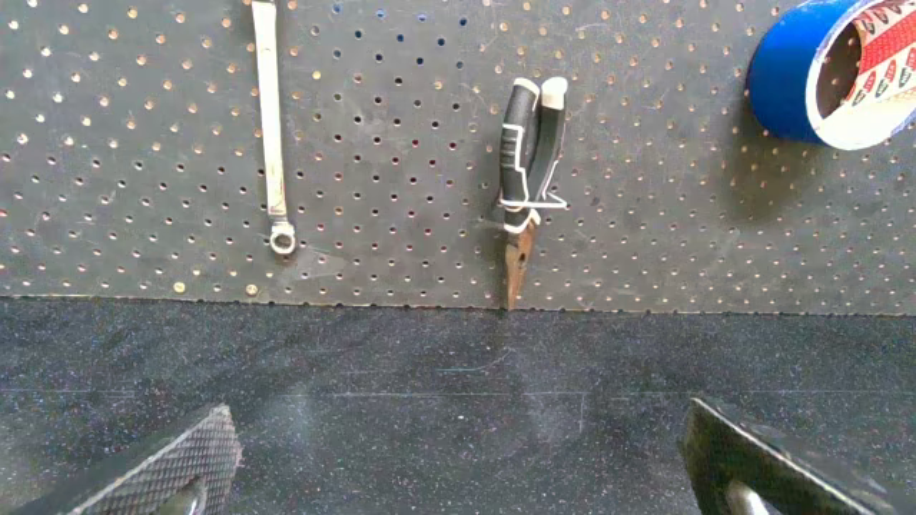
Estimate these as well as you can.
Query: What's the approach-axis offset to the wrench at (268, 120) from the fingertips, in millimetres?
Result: Counting only the direction the gripper points, the wrench at (268, 120) is ahead of the jaw tips by 226 mm.
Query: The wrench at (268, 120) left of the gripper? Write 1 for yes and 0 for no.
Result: 1
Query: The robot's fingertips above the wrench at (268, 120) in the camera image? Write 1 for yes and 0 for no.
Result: 0.
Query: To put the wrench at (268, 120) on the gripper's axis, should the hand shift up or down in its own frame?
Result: In the gripper's frame, the vertical direction toward the wrench at (268, 120) is up.
